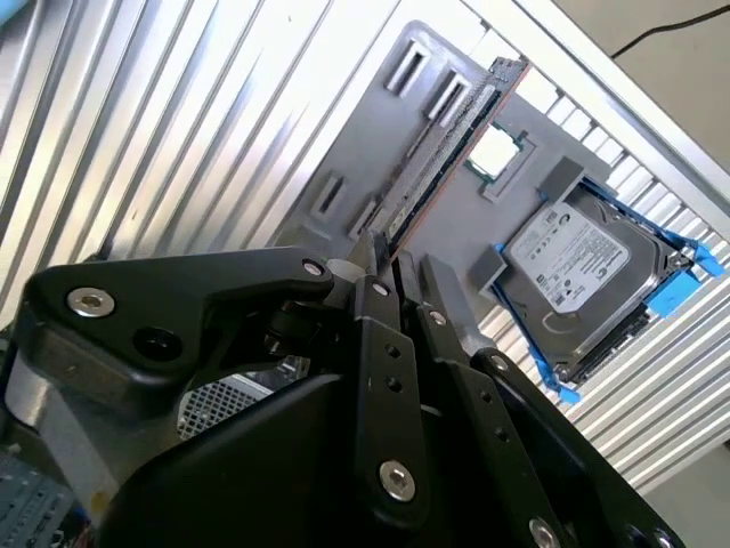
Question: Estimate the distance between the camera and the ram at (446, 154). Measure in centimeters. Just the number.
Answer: 14.2

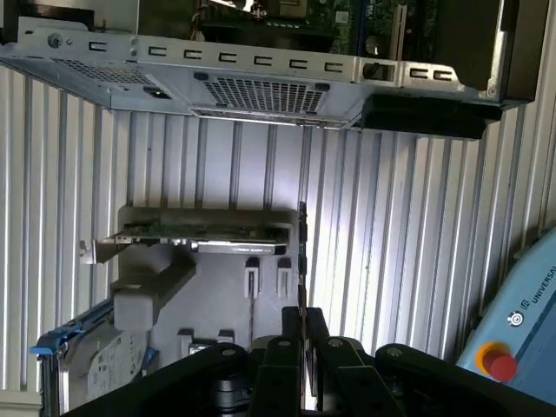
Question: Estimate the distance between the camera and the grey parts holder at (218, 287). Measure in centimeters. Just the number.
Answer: 39.1

